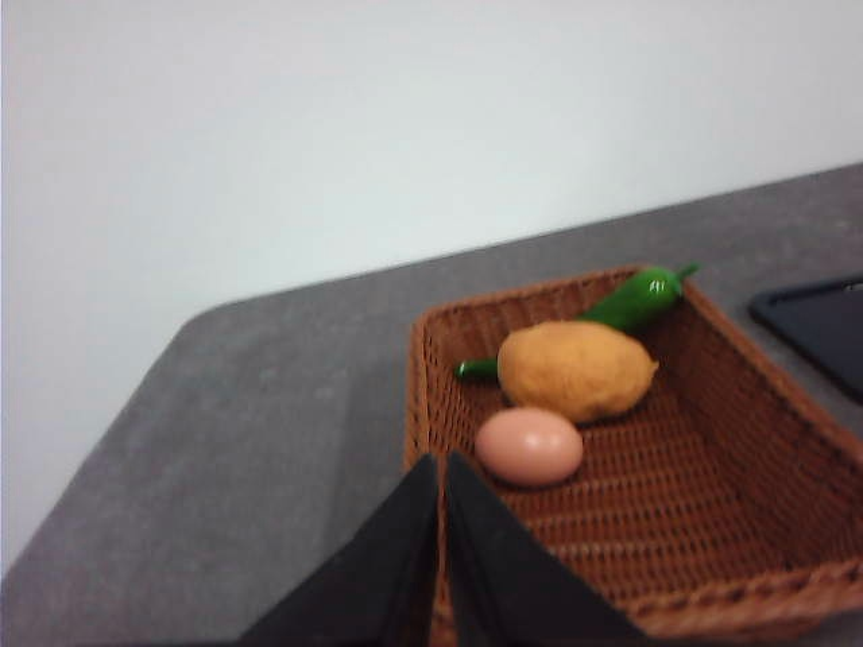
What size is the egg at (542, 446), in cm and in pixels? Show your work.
Physical size ≈ 5.9 cm
Edges: (475, 446), (583, 446)
Size in the image = 583 - 475 = 108 px
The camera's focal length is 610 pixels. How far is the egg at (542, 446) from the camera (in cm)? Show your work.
Depth = focal length * physical size / size in the image = 610 * 5.9 / 108 = 33.3 cm
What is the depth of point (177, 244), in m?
0.720
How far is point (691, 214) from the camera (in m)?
0.714
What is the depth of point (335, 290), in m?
0.731
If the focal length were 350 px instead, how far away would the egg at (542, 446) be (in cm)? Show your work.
Depth = focal length * physical size / size in the image = 350 * 5.9 / 108 = 19.1 cm
